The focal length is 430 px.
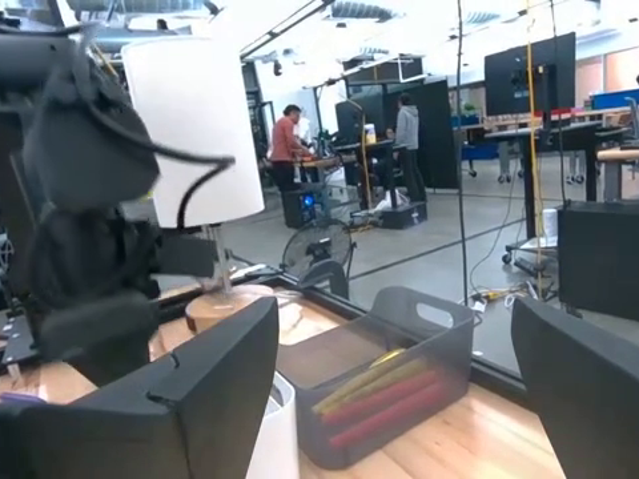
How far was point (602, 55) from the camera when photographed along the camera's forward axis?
4355 millimetres

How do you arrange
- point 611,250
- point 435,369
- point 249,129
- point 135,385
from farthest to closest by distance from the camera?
point 611,250, point 249,129, point 435,369, point 135,385

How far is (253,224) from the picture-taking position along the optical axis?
5263 millimetres

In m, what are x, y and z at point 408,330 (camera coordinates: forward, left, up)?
(0.508, -0.106, -0.109)

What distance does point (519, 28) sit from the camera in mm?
4537

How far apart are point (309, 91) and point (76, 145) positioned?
5.17 metres

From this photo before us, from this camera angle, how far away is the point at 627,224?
1933mm

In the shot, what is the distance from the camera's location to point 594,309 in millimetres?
2147

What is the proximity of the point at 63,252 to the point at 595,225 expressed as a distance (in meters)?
2.33

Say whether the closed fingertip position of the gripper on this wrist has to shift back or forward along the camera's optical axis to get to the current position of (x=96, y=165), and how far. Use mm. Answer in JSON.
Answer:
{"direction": "forward", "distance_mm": 147}

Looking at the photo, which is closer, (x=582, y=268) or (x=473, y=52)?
(x=582, y=268)

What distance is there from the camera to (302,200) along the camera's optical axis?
4.65m

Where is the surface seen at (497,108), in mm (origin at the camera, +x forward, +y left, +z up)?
(2725, -1161, 856)

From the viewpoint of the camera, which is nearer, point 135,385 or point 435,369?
point 135,385

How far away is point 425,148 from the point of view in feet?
15.40

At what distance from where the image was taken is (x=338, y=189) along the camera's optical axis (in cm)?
495.4

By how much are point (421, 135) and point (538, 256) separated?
2.48 m

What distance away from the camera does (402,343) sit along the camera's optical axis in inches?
20.31

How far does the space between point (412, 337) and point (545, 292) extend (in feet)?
7.47

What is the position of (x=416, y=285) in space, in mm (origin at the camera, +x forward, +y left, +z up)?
(2904, -662, -314)

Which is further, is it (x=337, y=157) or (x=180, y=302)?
(x=337, y=157)

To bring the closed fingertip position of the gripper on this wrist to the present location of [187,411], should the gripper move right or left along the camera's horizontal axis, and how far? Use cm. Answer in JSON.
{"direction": "left", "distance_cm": 3.9}

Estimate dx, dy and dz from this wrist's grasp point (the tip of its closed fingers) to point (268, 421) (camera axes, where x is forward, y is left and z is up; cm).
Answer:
(20.4, 5.7, -11.0)

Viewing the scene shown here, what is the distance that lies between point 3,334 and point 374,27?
16.820 ft

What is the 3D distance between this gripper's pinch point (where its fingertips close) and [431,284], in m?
2.89

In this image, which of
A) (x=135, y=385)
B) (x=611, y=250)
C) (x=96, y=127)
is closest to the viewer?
(x=135, y=385)

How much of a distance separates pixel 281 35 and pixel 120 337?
17.713 ft
